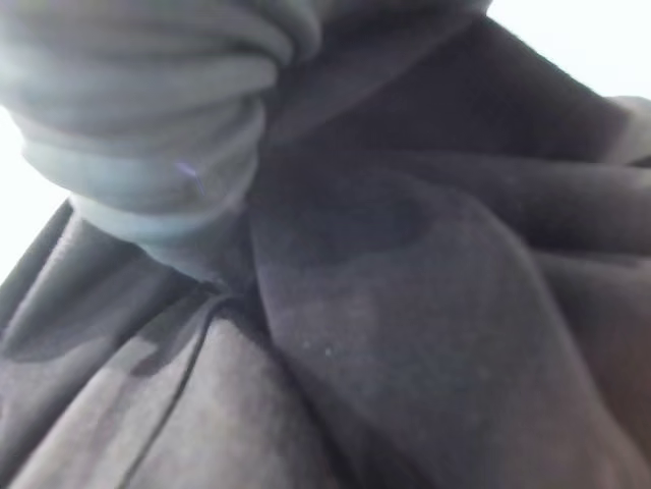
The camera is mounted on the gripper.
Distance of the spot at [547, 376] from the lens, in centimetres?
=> 5.0 centimetres.
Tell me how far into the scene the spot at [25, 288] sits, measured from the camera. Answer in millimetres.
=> 78 millimetres.
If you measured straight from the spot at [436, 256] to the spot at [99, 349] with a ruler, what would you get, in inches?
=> 3.0 inches.
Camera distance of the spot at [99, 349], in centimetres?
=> 7.4 centimetres.
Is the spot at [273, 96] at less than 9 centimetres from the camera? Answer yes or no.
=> Yes.
